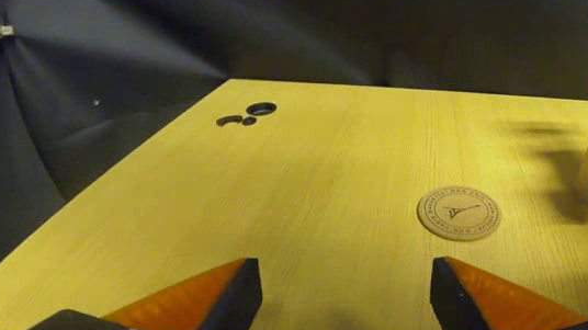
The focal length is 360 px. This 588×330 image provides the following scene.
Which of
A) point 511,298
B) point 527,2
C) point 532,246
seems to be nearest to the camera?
point 511,298

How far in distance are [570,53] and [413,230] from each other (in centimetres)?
48.6

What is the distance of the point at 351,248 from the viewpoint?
0.32m

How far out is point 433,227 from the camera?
12.56 inches

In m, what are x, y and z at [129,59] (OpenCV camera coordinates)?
(-0.333, -0.219, 0.616)

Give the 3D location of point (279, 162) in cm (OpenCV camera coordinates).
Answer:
(-1.9, -0.3, 44.4)

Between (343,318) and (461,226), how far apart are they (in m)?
0.16

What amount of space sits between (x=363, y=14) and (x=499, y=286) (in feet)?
1.72

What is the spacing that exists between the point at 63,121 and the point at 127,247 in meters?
0.47

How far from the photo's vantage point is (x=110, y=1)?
0.55 metres

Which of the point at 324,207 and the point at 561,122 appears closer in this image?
the point at 324,207

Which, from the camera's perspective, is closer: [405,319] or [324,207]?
[405,319]

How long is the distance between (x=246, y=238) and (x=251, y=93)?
14.65 inches

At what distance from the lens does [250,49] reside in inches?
24.17

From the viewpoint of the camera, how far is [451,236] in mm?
306

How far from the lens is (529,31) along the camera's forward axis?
1.474 ft

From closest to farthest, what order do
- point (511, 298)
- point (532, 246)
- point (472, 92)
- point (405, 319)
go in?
1. point (511, 298)
2. point (405, 319)
3. point (532, 246)
4. point (472, 92)

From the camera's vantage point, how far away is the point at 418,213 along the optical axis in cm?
34.1

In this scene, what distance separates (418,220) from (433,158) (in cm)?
12.3

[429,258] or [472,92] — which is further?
[472,92]

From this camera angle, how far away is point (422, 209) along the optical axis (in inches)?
13.46

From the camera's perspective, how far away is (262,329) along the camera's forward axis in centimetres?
24.9

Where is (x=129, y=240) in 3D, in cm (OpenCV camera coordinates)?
(-17.5, 9.6, 33.8)
